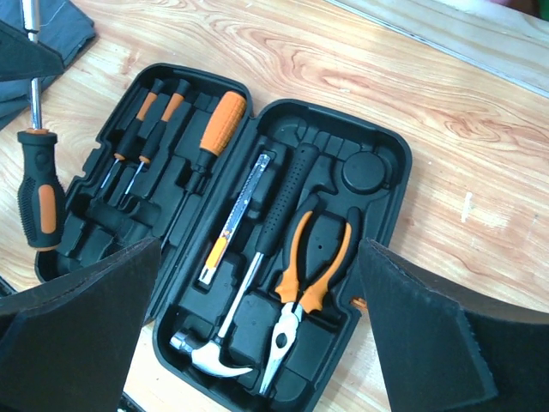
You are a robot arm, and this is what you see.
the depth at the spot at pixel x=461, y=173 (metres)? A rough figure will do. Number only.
0.29
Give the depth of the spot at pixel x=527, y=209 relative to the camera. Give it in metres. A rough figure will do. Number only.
0.27
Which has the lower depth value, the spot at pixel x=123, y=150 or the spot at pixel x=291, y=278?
spot at pixel x=291, y=278
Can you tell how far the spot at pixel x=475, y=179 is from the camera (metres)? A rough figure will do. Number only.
0.28
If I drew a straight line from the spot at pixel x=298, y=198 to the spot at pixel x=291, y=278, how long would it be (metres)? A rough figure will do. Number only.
0.07
